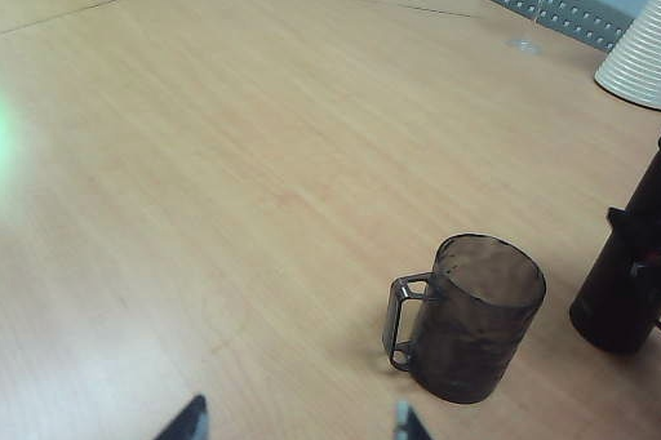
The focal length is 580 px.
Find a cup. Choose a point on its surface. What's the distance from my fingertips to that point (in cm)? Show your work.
Where the fingertips would meet: pixel (304, 414), depth ≈ 21.8 cm
Cup: pixel (474, 318), depth ≈ 37.3 cm
Forward = object depth - fingertip depth = 37.3 - 21.8 = 15.5 cm
Right of the fingertips ≈ 9.5 cm
Down from the fingertips ≈ -0.1 cm
Straight-line distance = √(forward² + right² + down²) = √(15.5² + 9.5² + (-0.1)²) = 18.2 cm
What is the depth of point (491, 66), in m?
1.044
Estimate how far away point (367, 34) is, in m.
1.055
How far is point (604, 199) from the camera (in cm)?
71.4
